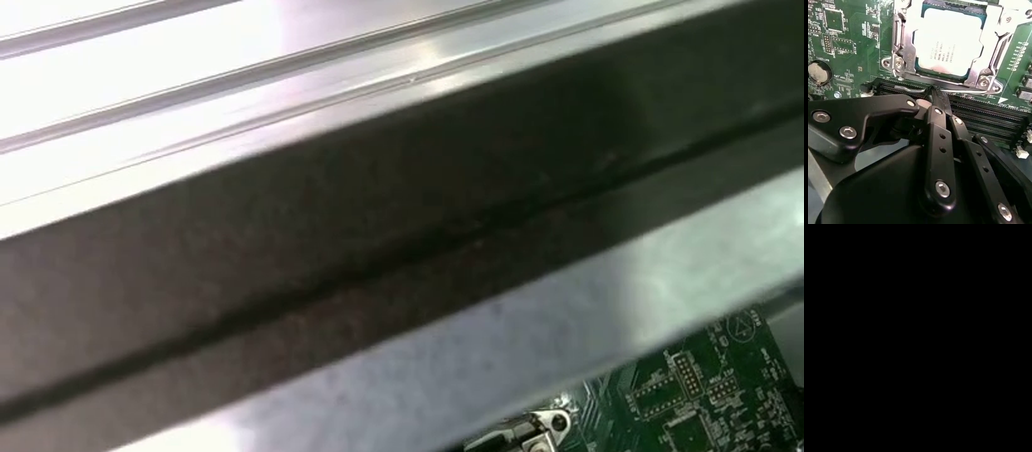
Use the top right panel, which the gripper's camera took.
To grasp the silver-grey cpu at pixel [948, 44], the gripper must open about 0.049 m.
Seen from the camera, the green board at pixel [845, 41] lies at a depth of 0.157 m.
The estimated depth of the silver-grey cpu at pixel [948, 44] from the camera is 0.133 m.
